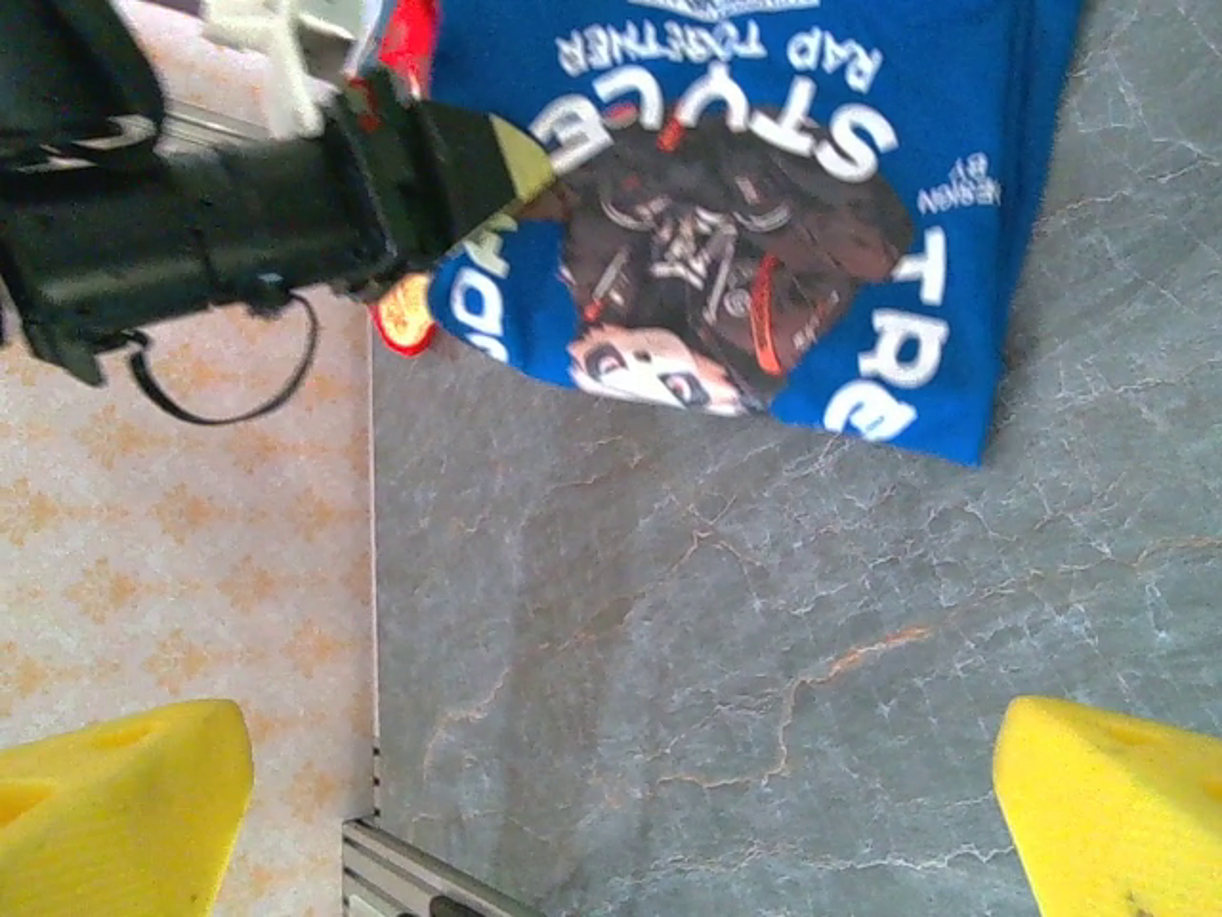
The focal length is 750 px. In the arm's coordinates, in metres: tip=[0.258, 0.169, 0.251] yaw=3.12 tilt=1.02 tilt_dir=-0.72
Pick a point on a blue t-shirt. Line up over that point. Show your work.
Blue t-shirt: at (783, 230)
Going straight down, the gripper lands at: (1188, 617)
Gap right in the picture ~ -0.115 m
Gap up in the picture ~ 0.155 m
Picture right, in the arm's axes = (cos(yaw), sin(yaw)) = (cos(3.12), sin(3.12)) = (-1.000, 0.022)
Picture up, in the arm's axes = (-sin(yaw), cos(yaw)) = (-0.022, -1.000)
Move = gap right * picture right + gap up * picture up = -0.115 * (-1.000, 0.022) + 0.155 * (-0.022, -1.000) = (0.112, -0.158) m
New position = tip + move = (0.258, 0.169) + (0.112, -0.158) = (0.370, 0.011) m
Length of the move = sqrt(0.112**2 + (-0.158)**2) = 0.194 m
Lined up before the move (within 0.02 m)? 0.194 >= 0.02, so no
